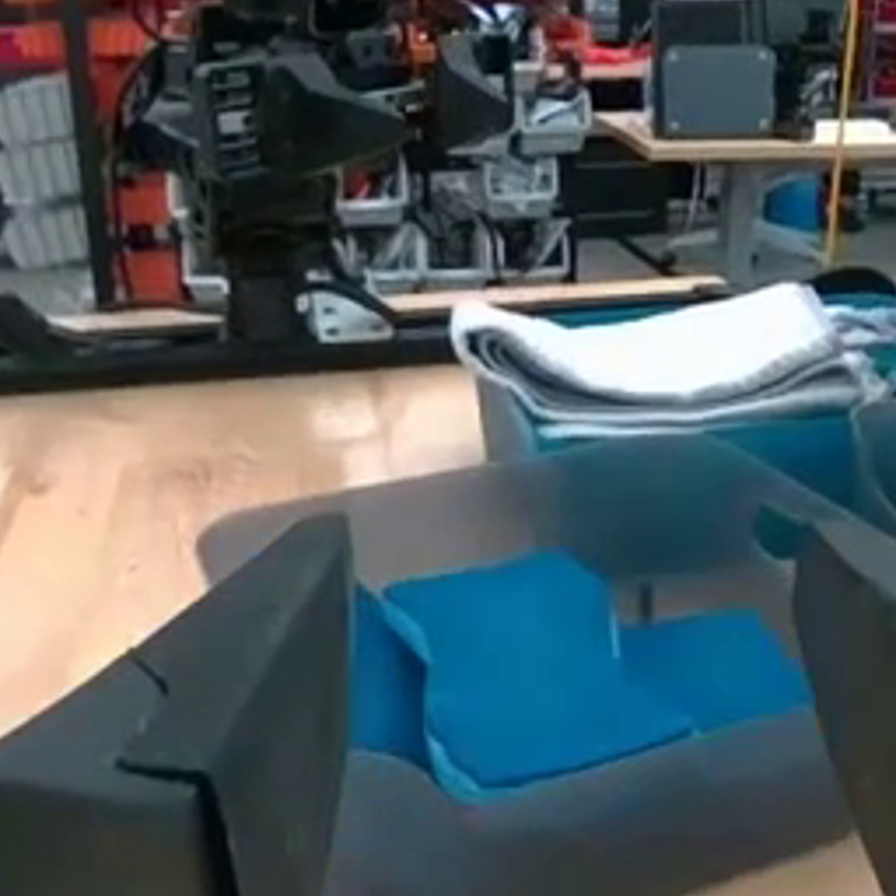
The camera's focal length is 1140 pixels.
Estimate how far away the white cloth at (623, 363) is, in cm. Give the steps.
Real span ≈ 17.8 cm
Edges: (475, 372), (863, 351)
Span in pixels = √((863 − 475)² + (372 − 351)²) = 389 px
Distance = focal length × real span / span in pixels = 1140 × 17.8 / 389 = 52.2 cm
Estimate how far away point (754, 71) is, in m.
2.40
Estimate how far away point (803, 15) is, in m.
2.64
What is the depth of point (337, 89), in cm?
54.1
